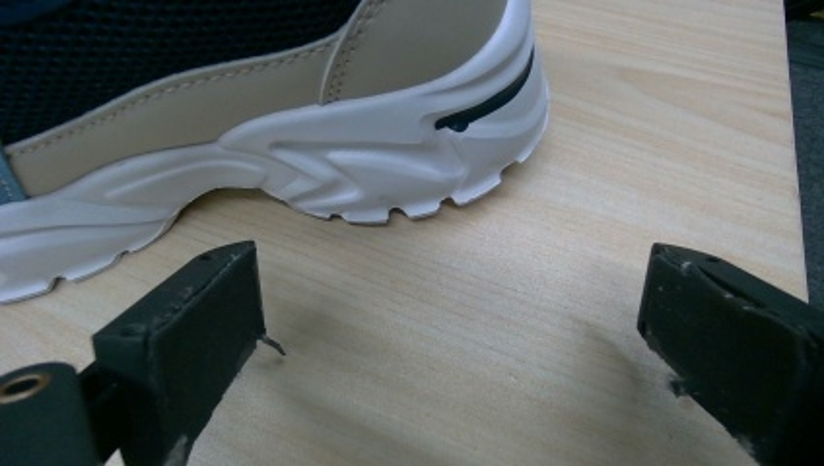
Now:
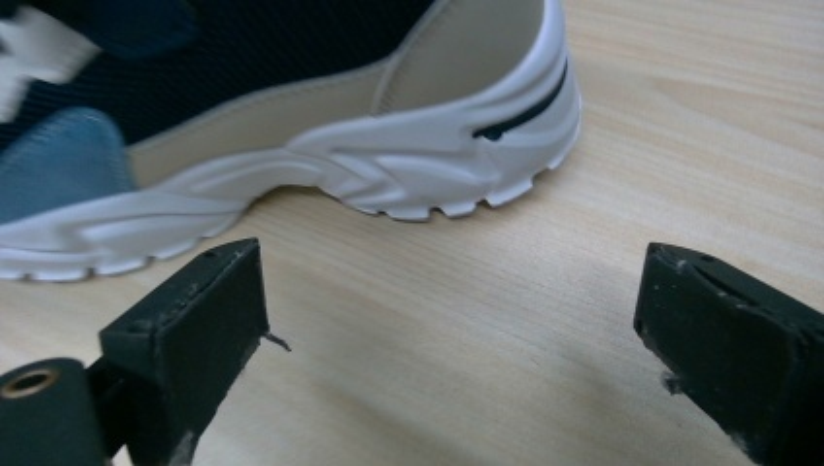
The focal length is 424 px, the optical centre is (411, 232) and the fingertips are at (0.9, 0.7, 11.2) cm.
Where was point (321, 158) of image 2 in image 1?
[261, 155]
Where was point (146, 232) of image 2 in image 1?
[50, 248]
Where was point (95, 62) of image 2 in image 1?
out of view
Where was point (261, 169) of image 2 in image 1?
[190, 170]
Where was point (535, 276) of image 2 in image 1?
[508, 280]
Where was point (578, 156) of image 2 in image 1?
[545, 148]
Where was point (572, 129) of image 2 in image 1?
[540, 118]
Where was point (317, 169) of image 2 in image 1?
[258, 168]
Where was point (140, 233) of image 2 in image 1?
[42, 251]
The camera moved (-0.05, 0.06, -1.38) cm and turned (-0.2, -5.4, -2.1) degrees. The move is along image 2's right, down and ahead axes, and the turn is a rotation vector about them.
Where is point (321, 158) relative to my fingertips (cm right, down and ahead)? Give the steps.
Match in image 1: (261, 155)
Lens distortion: small
Corrected for the turn = (261, 155) rotated by (0.2, 5.4, 2.1) degrees = (307, 151)
Shift in x = 307 - 321 = -14 px
Pixels from centre = 307 - 411 = -104 px
Depth = (focal length × move right - pixels from centre × move ahead) / shift = (424 × (-0.05) - (-104) × (-1.38)) / (-14) = (-21.2 - 143.52) / (-14) = -164.72 / (-14) = 11.8 cm
Right of the camera = (x - centre x) × depth / focal length = (321 - 411) × 11.8 / 424 = -2.5 cm
Down from the camera = (y - centre y) × depth / focal length = (158 - 232) × 11.8 / 424 = -2.1 cm
From the fingertips = (right, down, depth) - fingertips = (-2.5, -2.1, 11.8) - (0.9, 0.7, 11.2) = (-3.4, -2.8, 0.6) cm
Is that point where the fingertips would close? no
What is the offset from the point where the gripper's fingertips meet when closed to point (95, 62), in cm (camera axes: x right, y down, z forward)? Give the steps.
Match in image 1: out of view, so can't triangulate
Depth by eye ≈ 8.5 cm
Right of the camera = (x - centre x) × depth / focal length = (95 - 411) × 8.5 / 424 = -6.3 cm
Down from the camera = (y - centre y) × depth / focal length = (62 - 232) × 8.5 / 424 = -3.4 cm
From the fingertips = (right, down, depth) - fingertips = (-6.3, -3.4, 8.5) - (0.9, 0.7, 11.2) = (-7.2, -4.1, -2.7) cm
Is that point where the fingertips would close? no
